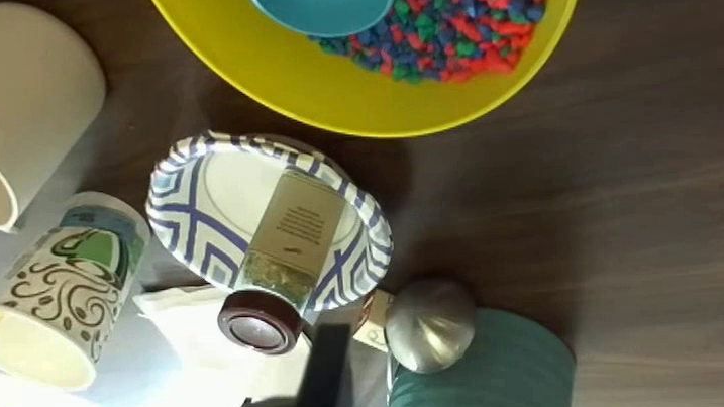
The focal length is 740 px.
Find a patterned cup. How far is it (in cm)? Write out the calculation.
Position in the image: (30, 346)
Edges: (10, 372), (83, 193)
Apparent span = sqrt((83 - 10)**2 + (372 - 193)**2) = 193 px
True span ~ 12.8 cm
Depth = focal length * true span / apparent span = 740 * 12.8 / 193 = 49.1 cm
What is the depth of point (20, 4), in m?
0.40
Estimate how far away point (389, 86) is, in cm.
34.5
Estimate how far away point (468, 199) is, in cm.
44.1
